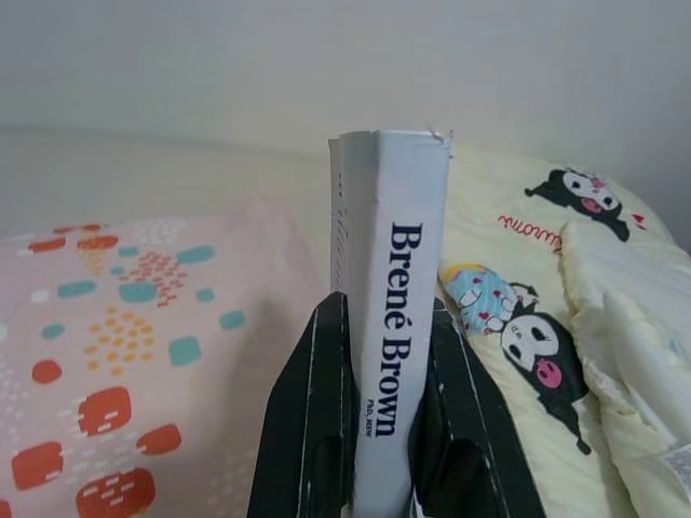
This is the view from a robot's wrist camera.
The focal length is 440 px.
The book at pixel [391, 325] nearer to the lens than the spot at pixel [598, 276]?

Yep

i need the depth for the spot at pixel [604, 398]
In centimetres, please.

The camera is 55.3 cm from the spot at pixel [604, 398].

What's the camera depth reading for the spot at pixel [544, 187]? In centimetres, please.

Close to 89.7 cm.

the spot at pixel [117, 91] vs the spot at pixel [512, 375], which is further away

The spot at pixel [117, 91], by depth.

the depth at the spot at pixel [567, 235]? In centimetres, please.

Approximately 80.6 cm.

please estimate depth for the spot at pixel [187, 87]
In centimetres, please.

80.7 cm or so.

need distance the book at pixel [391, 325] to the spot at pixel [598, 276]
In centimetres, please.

Just about 73.6 cm.

